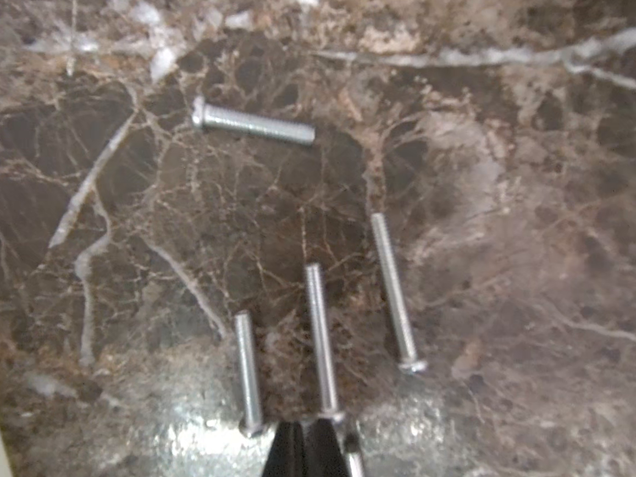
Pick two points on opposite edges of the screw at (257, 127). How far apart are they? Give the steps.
Actual size ≈ 3.3 cm
Endpoints: (193, 110), (313, 143)
Size in pixels = √((313 - 193)² + (143 - 110)²) = 124 px
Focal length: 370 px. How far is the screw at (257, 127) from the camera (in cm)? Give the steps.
Distance from the camera = focal length × actual size / size in pixels = 370 × 3.3 / 124 = 9.8 cm
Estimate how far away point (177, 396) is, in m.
0.11
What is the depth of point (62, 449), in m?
0.12
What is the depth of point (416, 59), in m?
0.10
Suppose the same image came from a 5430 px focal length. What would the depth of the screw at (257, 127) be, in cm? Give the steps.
Distance from the camera = focal length × actual size / size in pixels = 5430 × 3.3 / 124 = 144.5 cm
